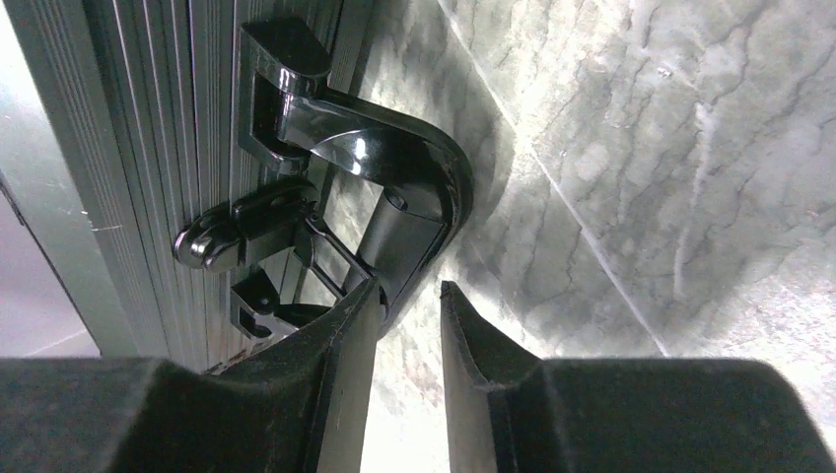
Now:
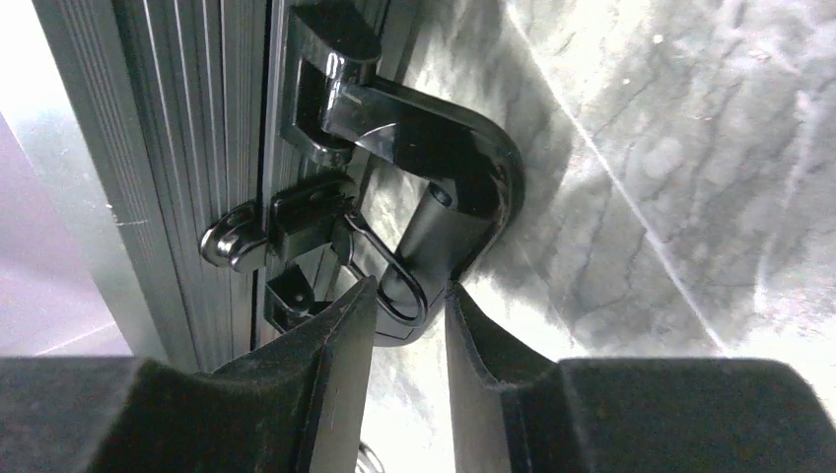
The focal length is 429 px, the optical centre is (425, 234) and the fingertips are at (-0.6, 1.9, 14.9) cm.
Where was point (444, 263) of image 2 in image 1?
[403, 264]
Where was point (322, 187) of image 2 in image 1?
[283, 193]
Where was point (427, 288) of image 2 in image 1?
[388, 287]
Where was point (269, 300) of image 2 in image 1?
[235, 303]
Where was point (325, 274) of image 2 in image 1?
[291, 277]
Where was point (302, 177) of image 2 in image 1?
[262, 184]
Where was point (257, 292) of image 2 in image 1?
[224, 295]
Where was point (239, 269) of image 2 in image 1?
[213, 269]
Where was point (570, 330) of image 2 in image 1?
[521, 323]
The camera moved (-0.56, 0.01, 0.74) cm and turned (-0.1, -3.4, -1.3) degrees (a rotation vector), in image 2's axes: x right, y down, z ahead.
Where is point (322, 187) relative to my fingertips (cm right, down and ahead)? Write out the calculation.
In image 1: (283, 193)
Lens distortion: small
Corrected for the turn = (283, 193) rotated by (0.1, 3.4, 1.3) degrees = (312, 190)
Disparity in x = 312 − 322 = -10 px
Pixels from centre = 312 − 425 = -113 px
Depth = (focal length × move right − pixels from centre × move ahead) / disparity = (429 × (-0.56) − (-113) × 0.74) / (-10) = (-240.24 − (-83.62)) / (-10) = -156.62 / (-10) = 15.7 cm
Right of the camera = (x − centre x) × depth / focal length = (322 − 425) × 15.7 / 429 = -3.8 cm
Down from the camera = (y − centre y) × depth / focal length = (187 − 234) × 15.7 / 429 = -1.7 cm
Offset = (right, down, depth) − fingertips = (-3.8, -1.7, 15.7) − (-0.6, 1.9, 14.9) = (-3.2, -3.6, 0.8) cm
Between the fingers? no
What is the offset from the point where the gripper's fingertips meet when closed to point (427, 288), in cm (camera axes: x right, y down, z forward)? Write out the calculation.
In image 1: (388, 287)
Lens distortion: small
Corrected for the turn = (388, 287) rotated by (0.1, 3.4, 1.3) degrees = (412, 285)
Disparity in x = 412 − 427 = -15 px
Pixels from centre = 412 − 425 = -13 px
Depth = (focal length × move right − pixels from centre × move ahead) / disparity = (429 × (-0.56) − (-13) × 0.74) / (-15) = (-240.24 − (-9.62)) / (-15) = -230.62 / (-15) = 15.4 cm
Right of the camera = (x − centre x) × depth / focal length = (427 − 425) × 15.4 / 429 = 0.1 cm
Down from the camera = (y − centre y) × depth / focal length = (288 − 234) × 15.4 / 429 = 1.9 cm
Offset = (right, down, depth) − fingertips = (0.1, 1.9, 15.4) − (-0.6, 1.9, 14.9) = (0.7, 0.0, 0.5) cm
Between the fingers? yes
